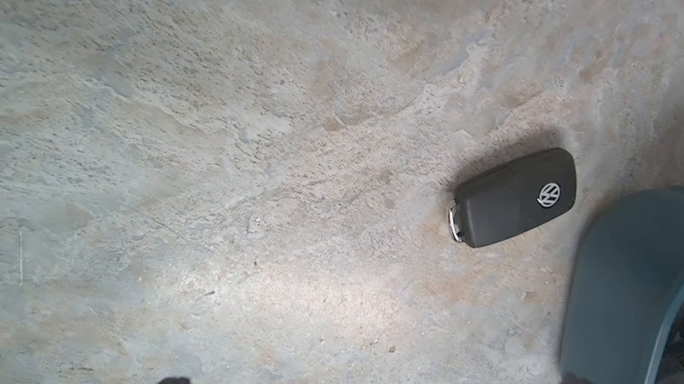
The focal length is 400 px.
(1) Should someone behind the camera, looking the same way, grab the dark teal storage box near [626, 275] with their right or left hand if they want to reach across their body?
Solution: Left
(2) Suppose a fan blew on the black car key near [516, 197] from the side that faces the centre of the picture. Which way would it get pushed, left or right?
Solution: Right
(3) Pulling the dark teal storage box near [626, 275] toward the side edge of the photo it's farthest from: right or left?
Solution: Left
